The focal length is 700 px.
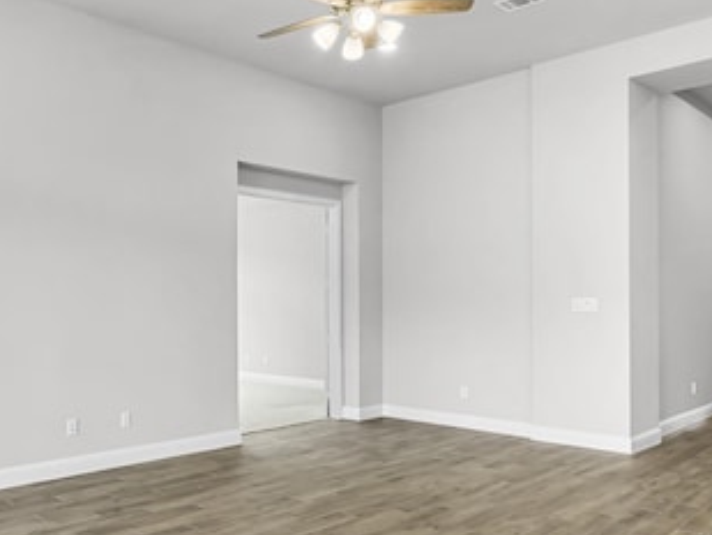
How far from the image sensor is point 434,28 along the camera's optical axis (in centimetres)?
593

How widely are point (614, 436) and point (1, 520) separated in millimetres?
4991

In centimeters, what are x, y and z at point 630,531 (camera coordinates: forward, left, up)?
(413, -147, -147)

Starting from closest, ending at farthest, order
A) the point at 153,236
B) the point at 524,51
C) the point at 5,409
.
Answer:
the point at 5,409 → the point at 153,236 → the point at 524,51

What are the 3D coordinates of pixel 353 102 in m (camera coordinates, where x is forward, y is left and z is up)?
(7.75, 0.08, 1.75)

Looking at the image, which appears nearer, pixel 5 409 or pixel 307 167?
pixel 5 409

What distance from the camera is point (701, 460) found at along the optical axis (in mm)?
6144

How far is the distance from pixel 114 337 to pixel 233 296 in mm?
1305

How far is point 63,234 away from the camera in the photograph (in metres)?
4.82

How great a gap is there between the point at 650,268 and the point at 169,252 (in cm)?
422

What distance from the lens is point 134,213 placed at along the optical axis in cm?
535

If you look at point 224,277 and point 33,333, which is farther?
point 224,277

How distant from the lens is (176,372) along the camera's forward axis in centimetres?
561

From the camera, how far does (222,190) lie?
20.2 feet

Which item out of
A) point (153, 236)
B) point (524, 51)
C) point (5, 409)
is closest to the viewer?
point (5, 409)

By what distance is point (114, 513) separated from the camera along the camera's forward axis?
12.9 feet

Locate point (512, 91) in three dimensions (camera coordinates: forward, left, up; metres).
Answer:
(7.27, -1.42, 1.67)

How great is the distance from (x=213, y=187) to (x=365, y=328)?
8.27 ft

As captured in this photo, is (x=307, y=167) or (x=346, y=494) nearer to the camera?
(x=346, y=494)

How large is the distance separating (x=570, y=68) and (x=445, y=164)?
1462mm

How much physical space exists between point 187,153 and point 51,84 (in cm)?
132

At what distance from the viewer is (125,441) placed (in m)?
5.16

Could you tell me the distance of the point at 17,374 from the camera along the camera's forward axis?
4.46 m
